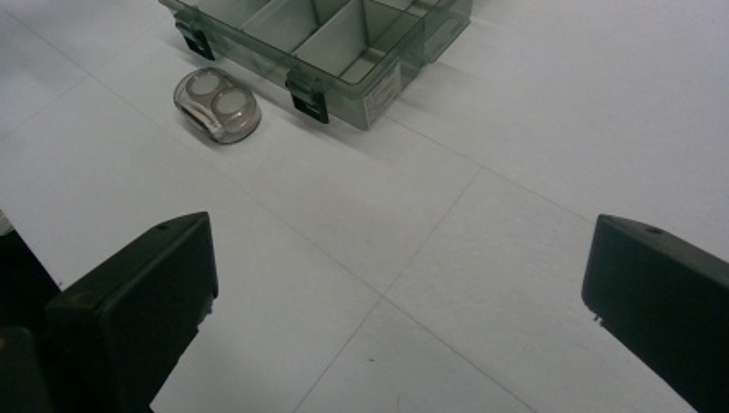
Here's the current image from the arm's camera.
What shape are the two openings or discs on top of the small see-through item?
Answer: Round.
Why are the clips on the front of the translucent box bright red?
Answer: They aren't red; they're black.
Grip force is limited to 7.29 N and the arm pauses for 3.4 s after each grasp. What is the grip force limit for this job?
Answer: The grip force limit is 7.29 N.
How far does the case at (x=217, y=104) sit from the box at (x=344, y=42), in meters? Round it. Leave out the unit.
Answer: 0.09
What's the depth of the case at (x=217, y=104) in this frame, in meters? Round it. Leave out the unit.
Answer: 0.24
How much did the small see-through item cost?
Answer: Can't tell from the photo.
